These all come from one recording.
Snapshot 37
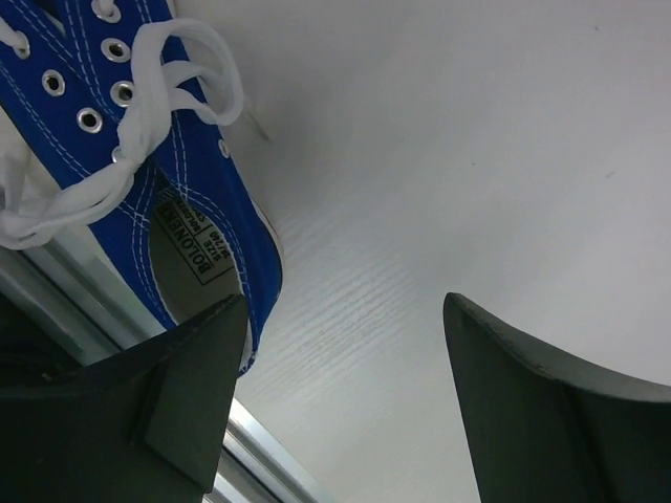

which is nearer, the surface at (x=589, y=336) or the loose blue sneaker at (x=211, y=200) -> the loose blue sneaker at (x=211, y=200)
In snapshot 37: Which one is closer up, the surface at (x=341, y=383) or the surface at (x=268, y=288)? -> the surface at (x=268, y=288)
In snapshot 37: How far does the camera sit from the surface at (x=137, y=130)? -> 0.144 m
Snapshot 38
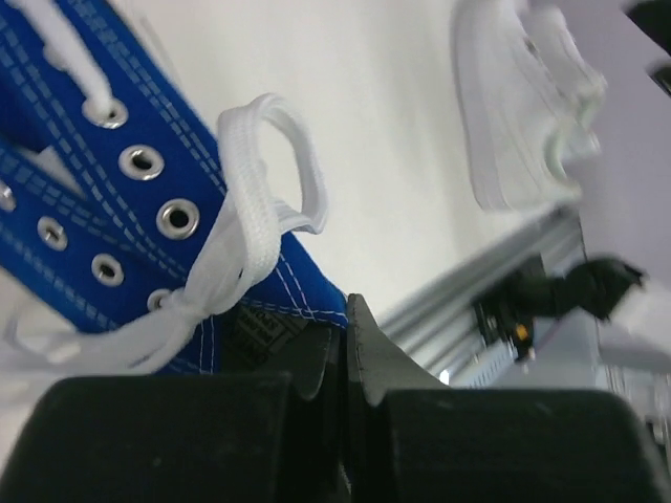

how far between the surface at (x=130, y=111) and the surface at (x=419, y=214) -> 0.368 m
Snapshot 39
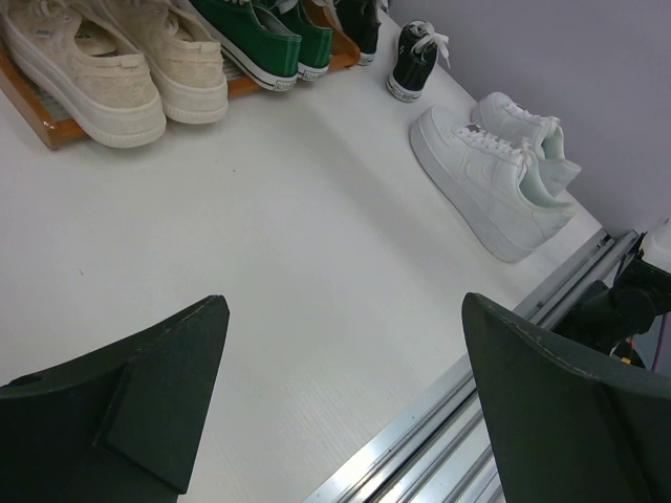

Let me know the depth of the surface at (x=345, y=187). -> 0.547 m
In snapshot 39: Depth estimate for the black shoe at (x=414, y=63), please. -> 0.684 m
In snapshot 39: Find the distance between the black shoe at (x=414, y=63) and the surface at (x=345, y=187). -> 0.293 m
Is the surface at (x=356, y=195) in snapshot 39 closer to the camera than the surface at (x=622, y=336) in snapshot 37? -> no
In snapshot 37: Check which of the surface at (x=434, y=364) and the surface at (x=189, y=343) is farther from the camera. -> the surface at (x=434, y=364)
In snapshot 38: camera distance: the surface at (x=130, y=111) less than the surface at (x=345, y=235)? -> yes
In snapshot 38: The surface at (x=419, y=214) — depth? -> 0.454 m
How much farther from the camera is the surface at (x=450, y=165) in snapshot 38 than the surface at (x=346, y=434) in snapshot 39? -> 0.126 m
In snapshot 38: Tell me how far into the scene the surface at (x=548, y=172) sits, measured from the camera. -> 0.477 m
